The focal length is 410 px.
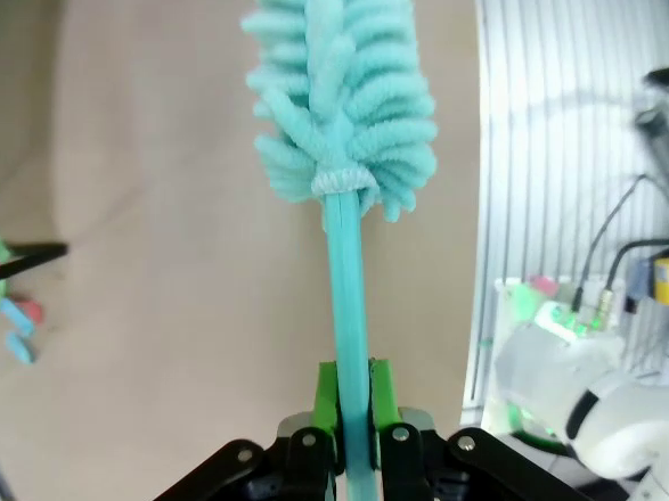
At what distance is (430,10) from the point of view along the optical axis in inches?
13.21

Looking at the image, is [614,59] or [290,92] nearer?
[290,92]

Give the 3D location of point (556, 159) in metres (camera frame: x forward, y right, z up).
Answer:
(0.513, 0.310, 0.129)

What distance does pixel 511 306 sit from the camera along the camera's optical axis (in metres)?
0.529

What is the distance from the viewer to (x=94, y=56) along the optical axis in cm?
31.6

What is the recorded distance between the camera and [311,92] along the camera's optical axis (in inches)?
4.24

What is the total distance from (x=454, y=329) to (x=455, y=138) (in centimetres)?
18.2

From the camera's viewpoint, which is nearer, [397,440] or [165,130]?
[397,440]

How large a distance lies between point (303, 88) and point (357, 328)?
0.232ft

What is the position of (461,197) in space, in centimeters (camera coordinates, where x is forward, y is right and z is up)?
(36.8, 11.6, 4.9)

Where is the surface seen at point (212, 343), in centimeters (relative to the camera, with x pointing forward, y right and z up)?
(37.0, -11.4, -8.7)

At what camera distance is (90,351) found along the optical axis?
361 millimetres

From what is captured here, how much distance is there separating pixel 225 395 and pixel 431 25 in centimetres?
40.5

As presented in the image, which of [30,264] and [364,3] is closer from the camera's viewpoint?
[364,3]

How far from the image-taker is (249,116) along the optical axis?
0.341 metres

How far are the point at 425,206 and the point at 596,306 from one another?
0.338 m

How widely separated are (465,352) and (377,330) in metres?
0.096

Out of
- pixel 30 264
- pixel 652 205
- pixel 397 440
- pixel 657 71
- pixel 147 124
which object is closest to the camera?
pixel 397 440

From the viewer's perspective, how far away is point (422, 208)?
1.205 feet

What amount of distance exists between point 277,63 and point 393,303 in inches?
11.49

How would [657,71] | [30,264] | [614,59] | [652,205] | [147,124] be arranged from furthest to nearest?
1. [652,205]
2. [614,59]
3. [657,71]
4. [147,124]
5. [30,264]

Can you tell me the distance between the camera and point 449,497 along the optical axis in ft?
0.306

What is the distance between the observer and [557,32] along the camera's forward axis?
0.484 metres
